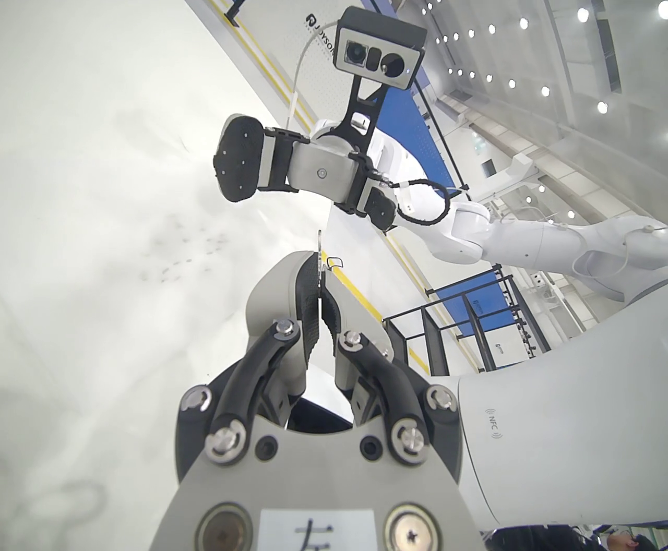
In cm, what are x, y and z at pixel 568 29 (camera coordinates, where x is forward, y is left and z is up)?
(312.1, -364.4, 368.2)

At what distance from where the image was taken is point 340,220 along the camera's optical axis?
8.214 feet

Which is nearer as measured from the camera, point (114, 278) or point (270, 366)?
point (270, 366)

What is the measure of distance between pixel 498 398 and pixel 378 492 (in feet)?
1.33

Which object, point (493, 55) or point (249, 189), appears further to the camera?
point (493, 55)

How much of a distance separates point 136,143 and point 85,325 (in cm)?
20.5

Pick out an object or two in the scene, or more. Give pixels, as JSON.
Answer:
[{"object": "key", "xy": [318, 249]}]

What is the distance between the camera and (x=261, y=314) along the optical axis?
98mm

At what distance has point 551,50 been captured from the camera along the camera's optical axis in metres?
3.57

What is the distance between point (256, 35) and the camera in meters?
2.28

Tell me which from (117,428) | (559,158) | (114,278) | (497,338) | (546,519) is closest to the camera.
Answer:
(117,428)

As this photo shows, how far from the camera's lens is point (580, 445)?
0.26 m

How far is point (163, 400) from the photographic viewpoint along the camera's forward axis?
0.20 metres

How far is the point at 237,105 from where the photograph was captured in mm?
476

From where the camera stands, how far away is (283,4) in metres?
2.08

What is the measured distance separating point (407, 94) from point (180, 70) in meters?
2.74

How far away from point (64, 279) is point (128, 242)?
0.198ft

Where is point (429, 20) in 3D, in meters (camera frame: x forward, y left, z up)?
(4.697, -2.143, 5.206)
